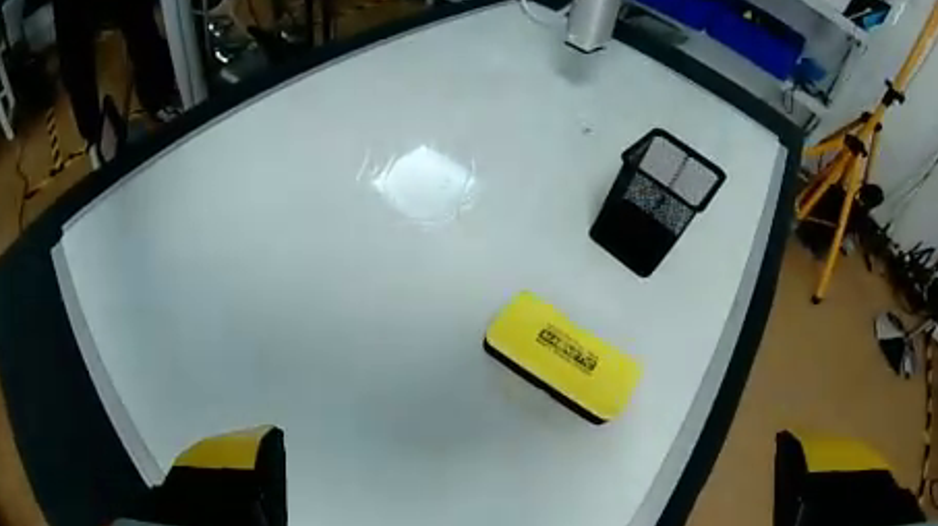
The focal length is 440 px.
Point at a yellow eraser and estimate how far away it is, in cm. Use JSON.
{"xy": [531, 336], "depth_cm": 30.0}
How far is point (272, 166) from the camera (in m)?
0.375
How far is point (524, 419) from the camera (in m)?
0.286
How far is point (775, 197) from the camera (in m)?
0.535
